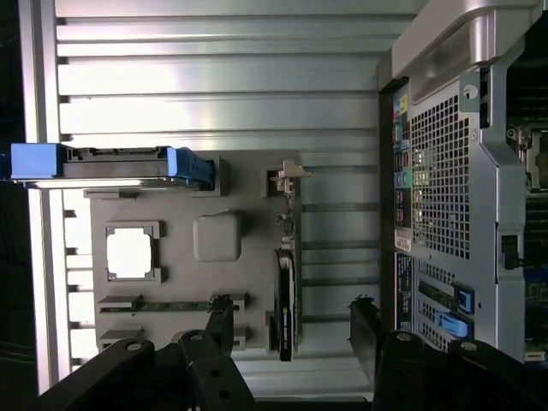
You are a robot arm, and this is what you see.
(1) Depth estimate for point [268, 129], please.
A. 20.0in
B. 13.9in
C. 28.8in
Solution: B. 13.9in
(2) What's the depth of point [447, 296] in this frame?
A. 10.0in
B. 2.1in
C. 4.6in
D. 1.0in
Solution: A. 10.0in
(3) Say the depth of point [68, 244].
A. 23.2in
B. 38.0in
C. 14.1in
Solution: C. 14.1in
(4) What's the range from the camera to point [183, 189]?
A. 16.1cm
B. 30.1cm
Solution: B. 30.1cm
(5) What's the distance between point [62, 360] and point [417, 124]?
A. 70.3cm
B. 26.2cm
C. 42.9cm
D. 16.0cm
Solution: C. 42.9cm
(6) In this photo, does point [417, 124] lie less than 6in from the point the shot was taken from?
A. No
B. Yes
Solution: A. No
